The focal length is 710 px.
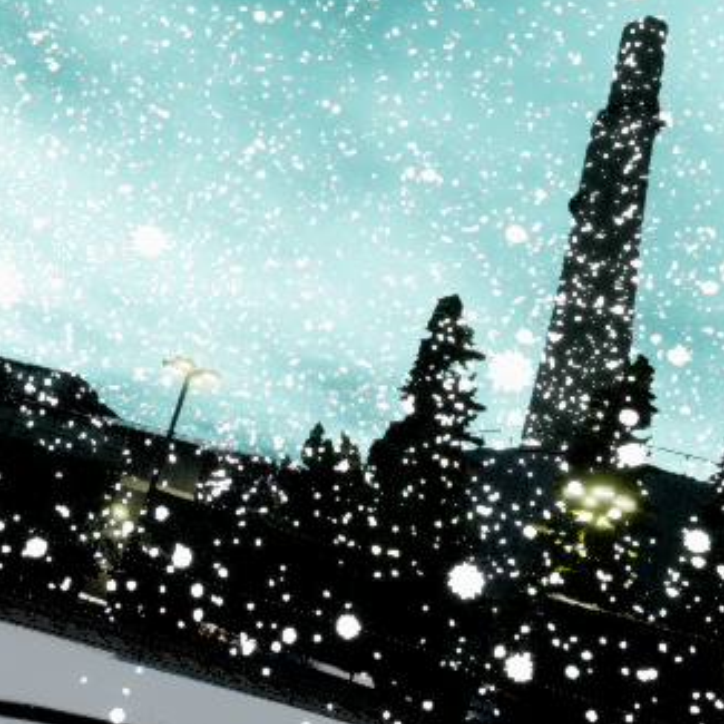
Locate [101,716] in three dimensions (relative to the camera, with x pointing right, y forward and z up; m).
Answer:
(-3.53, 9.03, -4.78)

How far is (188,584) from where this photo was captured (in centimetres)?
2218

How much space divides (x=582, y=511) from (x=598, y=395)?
516 cm

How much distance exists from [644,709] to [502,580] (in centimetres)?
1352

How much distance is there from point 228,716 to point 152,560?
34.6 ft

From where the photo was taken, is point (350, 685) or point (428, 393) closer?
point (350, 685)

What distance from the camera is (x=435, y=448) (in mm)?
36249

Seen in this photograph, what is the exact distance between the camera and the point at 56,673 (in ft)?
35.3

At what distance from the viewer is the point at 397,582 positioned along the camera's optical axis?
24454mm

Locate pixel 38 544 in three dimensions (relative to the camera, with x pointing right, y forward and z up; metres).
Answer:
(-2.07, 4.24, -1.18)

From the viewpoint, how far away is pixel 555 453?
39048 millimetres

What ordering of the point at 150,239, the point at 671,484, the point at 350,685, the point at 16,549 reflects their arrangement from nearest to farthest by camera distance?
the point at 150,239, the point at 16,549, the point at 350,685, the point at 671,484

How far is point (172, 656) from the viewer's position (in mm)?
18293

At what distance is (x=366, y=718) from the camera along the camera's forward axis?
62.0ft

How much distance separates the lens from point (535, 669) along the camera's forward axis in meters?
24.6

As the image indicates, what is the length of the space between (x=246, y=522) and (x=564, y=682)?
11.4m

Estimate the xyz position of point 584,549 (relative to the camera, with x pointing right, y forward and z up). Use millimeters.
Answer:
(8545, 30856, -7619)

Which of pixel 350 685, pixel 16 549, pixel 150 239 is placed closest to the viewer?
pixel 150 239

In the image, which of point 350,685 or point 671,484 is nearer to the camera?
point 350,685

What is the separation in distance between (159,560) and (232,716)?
1086cm

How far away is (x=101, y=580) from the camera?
30159 mm

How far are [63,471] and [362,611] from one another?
35.3 ft

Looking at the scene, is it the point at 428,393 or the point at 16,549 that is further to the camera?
the point at 428,393
